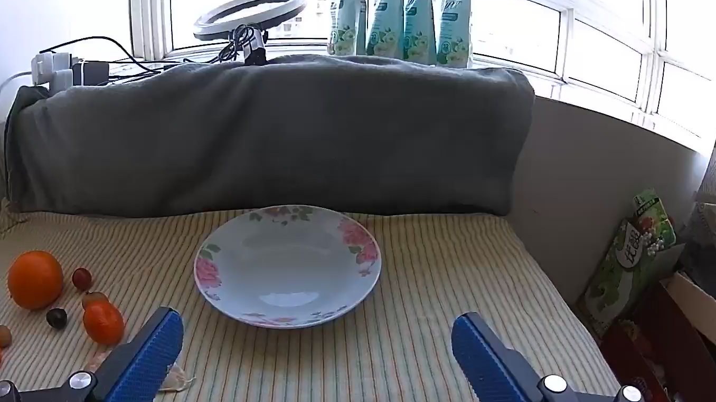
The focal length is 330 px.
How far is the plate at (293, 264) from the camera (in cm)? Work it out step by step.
Physical span ≈ 17.7 cm
Opposite edges: (194, 266), (380, 266)
Apparent span = 380 - 194 = 186 px
Depth = focal length · physical span / apparent span = 330 · 17.7 / 186 = 31.4 cm
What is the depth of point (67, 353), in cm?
22.6
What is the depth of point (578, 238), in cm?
48.1
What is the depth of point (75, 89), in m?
0.318
